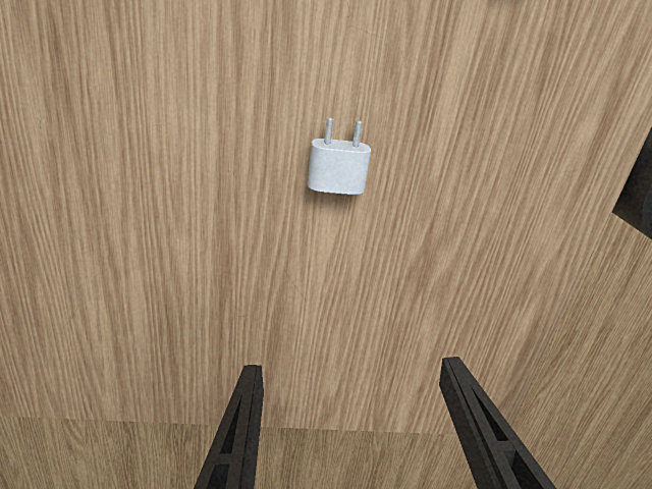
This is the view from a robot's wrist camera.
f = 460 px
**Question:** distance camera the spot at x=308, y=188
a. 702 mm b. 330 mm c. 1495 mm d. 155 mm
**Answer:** b

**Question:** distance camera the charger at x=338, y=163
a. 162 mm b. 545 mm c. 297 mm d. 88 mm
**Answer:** c

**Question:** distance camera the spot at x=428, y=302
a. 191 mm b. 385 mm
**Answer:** b

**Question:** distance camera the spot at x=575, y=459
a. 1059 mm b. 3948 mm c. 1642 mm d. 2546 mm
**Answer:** c

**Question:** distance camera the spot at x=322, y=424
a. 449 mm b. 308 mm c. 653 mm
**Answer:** a

